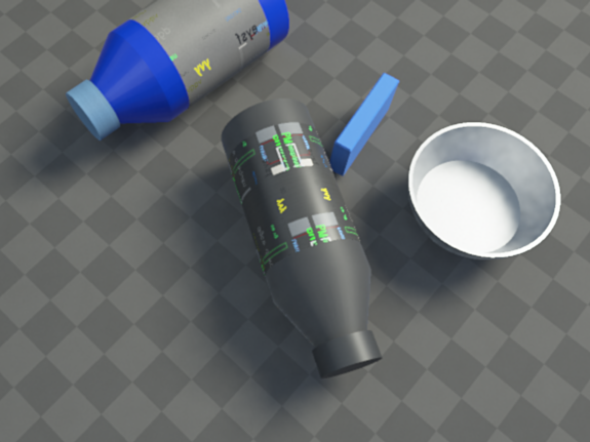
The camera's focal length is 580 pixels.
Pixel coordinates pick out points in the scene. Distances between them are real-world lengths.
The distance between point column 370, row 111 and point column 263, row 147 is 70 millimetres.
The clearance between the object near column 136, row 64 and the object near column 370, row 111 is 61 millimetres.
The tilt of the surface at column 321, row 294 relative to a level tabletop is 28 degrees.
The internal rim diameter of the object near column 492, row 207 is 73 millimetres.
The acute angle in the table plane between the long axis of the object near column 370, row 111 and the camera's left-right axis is 58 degrees.
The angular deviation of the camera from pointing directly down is 24 degrees.
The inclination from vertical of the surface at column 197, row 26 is 65 degrees.
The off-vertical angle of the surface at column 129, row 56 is 57 degrees.
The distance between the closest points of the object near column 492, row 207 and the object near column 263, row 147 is 33 millimetres.
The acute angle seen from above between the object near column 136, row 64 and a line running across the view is 43 degrees.
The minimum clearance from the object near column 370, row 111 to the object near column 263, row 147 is 7 millimetres.
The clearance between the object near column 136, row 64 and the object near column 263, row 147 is 30 millimetres.
